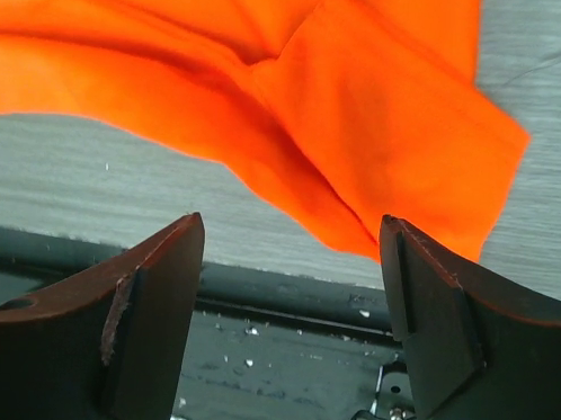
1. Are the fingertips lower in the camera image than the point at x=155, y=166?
yes
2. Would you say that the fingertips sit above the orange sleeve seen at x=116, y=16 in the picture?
no
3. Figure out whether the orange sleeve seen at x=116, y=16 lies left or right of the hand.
left
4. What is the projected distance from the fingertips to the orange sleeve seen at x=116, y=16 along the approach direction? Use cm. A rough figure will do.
13 cm
